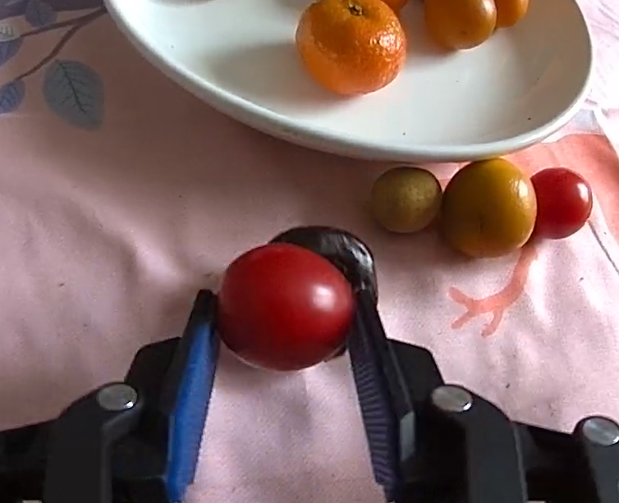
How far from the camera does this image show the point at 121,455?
7.5 centimetres

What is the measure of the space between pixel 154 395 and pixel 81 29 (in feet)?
0.640

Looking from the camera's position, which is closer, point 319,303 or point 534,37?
point 319,303

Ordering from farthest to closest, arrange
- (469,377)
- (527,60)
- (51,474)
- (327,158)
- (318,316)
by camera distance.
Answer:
1. (527,60)
2. (327,158)
3. (469,377)
4. (318,316)
5. (51,474)

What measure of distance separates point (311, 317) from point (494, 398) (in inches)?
3.68

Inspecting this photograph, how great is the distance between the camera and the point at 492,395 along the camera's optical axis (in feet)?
0.540

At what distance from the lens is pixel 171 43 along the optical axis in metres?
0.195

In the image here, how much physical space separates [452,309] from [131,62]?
0.554 feet

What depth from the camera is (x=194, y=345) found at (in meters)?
0.101

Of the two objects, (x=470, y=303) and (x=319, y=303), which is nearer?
(x=319, y=303)

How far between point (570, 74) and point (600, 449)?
0.197 meters

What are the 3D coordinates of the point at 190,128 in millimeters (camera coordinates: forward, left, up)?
(192, 47, 48)

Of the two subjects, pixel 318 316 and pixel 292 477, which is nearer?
pixel 318 316

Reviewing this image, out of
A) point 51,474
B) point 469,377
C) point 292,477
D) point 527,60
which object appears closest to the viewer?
point 51,474

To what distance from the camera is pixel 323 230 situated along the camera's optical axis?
6.06 inches

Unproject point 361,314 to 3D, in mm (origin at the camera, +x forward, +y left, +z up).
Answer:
(115, -12, -15)

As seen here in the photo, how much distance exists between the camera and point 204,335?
0.106 meters

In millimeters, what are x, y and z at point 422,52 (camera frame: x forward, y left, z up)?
(226, -56, 94)

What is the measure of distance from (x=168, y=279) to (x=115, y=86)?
0.092 meters

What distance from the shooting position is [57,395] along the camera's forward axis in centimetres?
13.9

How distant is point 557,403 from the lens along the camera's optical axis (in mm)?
166

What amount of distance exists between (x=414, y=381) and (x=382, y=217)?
3.61 inches

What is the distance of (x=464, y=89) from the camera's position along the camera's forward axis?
219 mm
